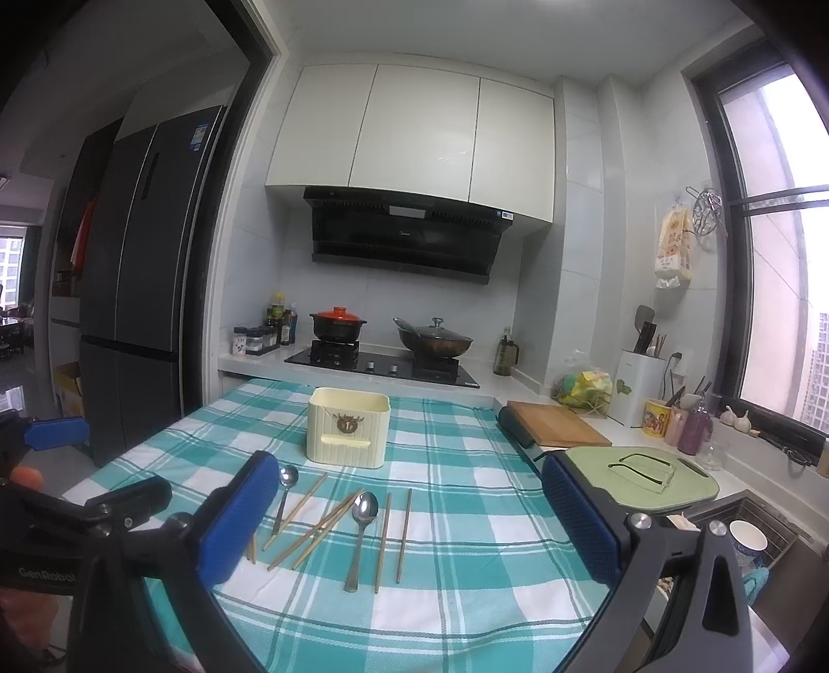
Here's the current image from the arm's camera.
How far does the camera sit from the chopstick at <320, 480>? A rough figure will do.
0.52 m
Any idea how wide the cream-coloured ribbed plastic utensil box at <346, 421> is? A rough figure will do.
0.15 m
